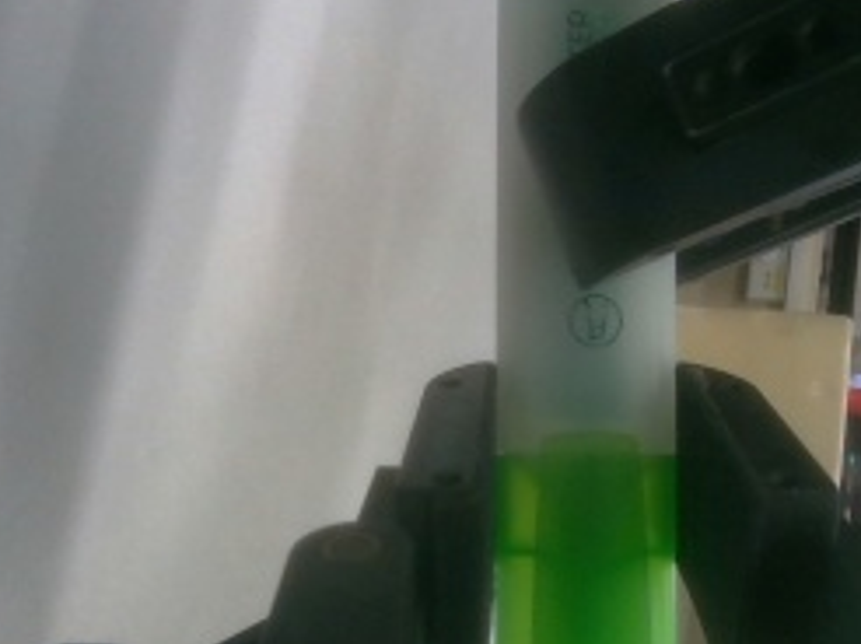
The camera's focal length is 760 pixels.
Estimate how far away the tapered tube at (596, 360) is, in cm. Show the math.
Real span ≈ 1.9 cm
Edges: (498, 360), (673, 360)
Span in the image = 673 - 498 = 175 px
Depth = focal length × real span / span in the image = 760 × 1.9 / 175 = 8.3 cm
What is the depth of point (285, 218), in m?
0.15
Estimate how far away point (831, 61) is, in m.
0.07
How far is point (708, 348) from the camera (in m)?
0.29
